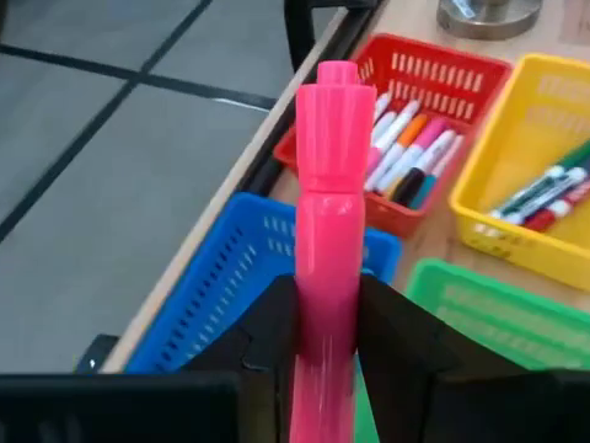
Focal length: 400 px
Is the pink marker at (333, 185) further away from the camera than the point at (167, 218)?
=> no
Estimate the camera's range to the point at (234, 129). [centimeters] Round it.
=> The point at (234, 129) sits about 152 cm away.
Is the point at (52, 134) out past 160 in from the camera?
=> no
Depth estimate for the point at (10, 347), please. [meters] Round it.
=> That's 1.17 m.
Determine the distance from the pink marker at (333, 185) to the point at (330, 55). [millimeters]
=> Close to 349 mm.
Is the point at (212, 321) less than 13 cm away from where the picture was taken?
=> no
